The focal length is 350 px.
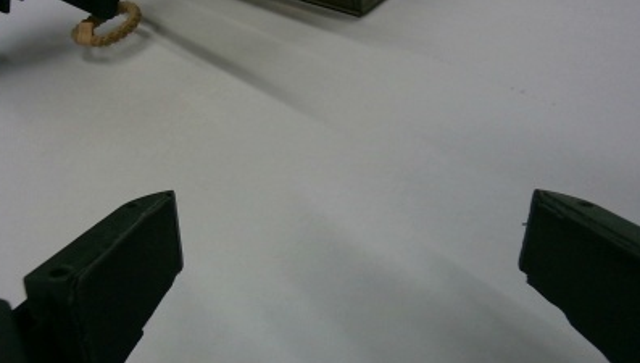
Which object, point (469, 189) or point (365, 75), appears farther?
point (365, 75)

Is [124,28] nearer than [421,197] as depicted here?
No

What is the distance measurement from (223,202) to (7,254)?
110 mm

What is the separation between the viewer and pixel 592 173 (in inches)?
5.45

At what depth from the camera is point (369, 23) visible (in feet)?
0.776

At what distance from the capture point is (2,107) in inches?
10.19

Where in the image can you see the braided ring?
(108, 26)

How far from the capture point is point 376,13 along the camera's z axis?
0.243 meters

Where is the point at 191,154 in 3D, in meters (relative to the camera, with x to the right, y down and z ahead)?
(-0.070, -0.015, 0.188)

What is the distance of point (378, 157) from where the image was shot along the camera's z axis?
0.537 ft

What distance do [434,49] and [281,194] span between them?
0.128 meters

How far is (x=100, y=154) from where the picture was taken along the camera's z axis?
0.203 metres

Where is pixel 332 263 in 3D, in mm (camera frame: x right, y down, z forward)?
(5, 32, 135)

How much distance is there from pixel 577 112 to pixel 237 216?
16.1 cm

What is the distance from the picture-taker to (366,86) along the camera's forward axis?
19.6cm

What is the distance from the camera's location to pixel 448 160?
0.155 metres

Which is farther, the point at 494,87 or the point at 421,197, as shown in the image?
the point at 494,87
